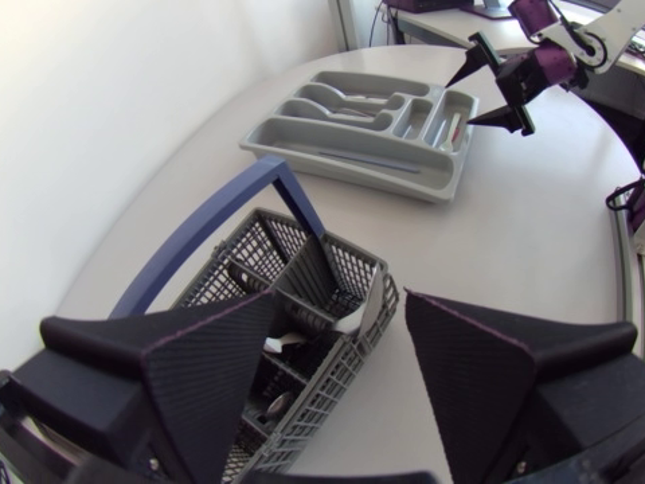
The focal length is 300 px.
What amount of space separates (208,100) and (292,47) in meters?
0.411

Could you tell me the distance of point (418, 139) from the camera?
1.370 ft

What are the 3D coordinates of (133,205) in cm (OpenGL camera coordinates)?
(-42.1, 7.4, -58.2)

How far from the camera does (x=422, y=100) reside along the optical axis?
1.566ft

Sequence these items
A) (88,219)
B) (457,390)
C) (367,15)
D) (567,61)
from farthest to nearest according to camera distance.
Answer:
(367,15) → (88,219) → (567,61) → (457,390)

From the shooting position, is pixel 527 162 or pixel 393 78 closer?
pixel 527 162

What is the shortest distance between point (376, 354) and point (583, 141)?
0.532 m

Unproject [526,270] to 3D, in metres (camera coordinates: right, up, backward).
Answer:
(0.244, -0.039, -0.307)

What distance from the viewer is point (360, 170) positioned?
0.401 meters

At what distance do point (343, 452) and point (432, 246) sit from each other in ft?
0.853

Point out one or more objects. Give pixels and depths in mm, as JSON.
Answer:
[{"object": "grey basket", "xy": [304, 269], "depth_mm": 270}, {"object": "blue handle", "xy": [210, 229], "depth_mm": 161}, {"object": "bare table", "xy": [526, 229], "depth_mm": 337}]

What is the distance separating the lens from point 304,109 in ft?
1.800

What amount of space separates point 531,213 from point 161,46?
80.3 cm

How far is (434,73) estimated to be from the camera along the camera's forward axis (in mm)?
613

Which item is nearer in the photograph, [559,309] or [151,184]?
[559,309]

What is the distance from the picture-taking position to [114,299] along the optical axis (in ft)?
1.430

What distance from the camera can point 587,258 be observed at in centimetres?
28.6

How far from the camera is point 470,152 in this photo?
1.431ft
